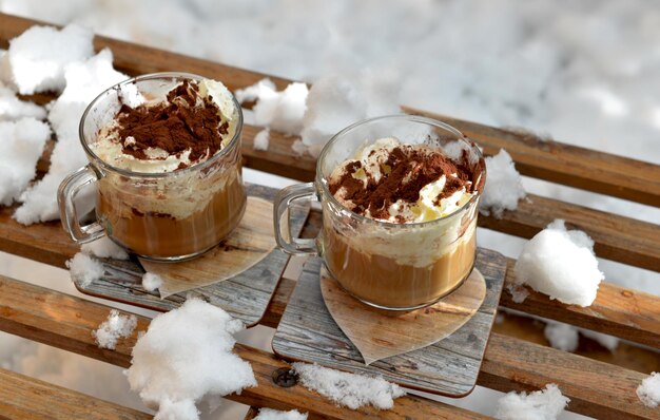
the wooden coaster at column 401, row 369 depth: 683 millimeters
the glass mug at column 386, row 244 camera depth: 663 millimeters
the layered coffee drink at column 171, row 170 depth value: 693 millimeters
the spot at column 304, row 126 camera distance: 800 millimeters
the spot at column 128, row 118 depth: 720 millimeters
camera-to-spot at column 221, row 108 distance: 722 millimeters
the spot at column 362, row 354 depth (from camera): 689 millimeters
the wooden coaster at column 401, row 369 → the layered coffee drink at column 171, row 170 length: 149 millimeters
